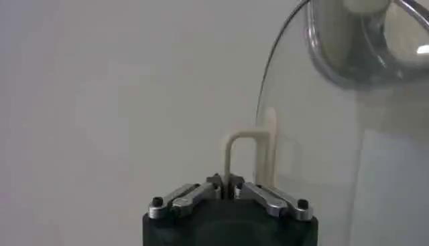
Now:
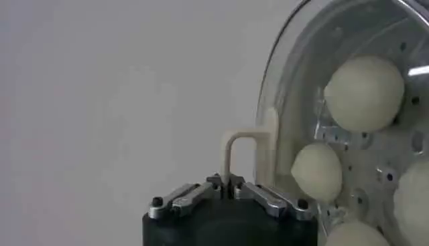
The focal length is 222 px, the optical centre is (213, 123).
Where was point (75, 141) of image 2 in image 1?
[89, 36]
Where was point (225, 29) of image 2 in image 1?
out of view
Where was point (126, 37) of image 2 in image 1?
out of view
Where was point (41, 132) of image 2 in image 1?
[54, 27]
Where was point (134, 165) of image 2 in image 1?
[151, 62]
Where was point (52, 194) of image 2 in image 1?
[71, 94]
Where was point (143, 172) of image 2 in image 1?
[160, 69]
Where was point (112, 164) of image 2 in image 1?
[128, 61]
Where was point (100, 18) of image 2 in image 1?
out of view
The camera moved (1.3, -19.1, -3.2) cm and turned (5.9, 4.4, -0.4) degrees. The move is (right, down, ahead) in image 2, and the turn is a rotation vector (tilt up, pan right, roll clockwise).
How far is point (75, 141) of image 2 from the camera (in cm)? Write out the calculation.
Same point in image 1: (89, 36)
Lens distortion: small
Corrected for the turn = (89, 36) rotated by (-5.9, -4.4, 0.4) degrees = (71, 57)
Shift in y = 57 − 141 = -84 px
Pixels from centre = 57 − 123 = -66 px
Depth = (focal length × move down − pixels from centre × move ahead) ÷ shift = (222 × (-19.1) − (-66) × (-3.2)) ÷ (-84) = (-4240.2 − 211.2) ÷ (-84) = -4451.4 ÷ (-84) = 53.0 cm
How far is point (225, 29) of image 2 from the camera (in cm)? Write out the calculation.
Same point in image 1: out of view, so can't triangulate
Estimated depth ≈ 50.4 cm
